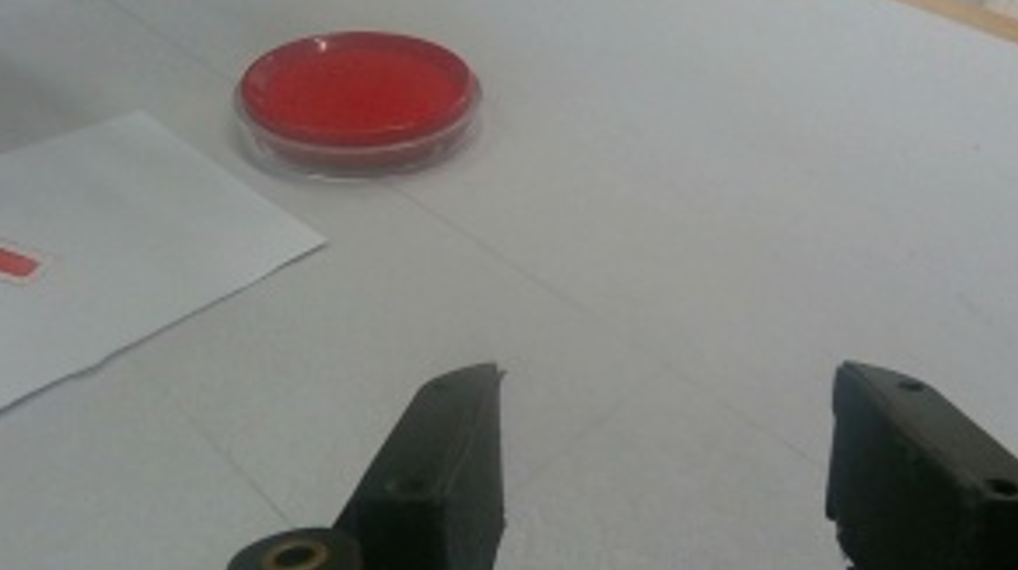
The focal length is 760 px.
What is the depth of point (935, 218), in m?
0.252
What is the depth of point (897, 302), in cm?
22.1
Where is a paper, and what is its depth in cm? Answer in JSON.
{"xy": [47, 250], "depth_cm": 20.5}
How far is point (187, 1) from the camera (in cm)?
32.0
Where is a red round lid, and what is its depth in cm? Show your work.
Position in the image: (351, 89)
Edge pixels: (239, 89), (474, 89)
Size in pixels = 474 - 239 = 235 px
Real size ≈ 7.5 cm
Depth = focal length · real size / size in pixels = 760 · 7.5 / 235 = 24.3 cm
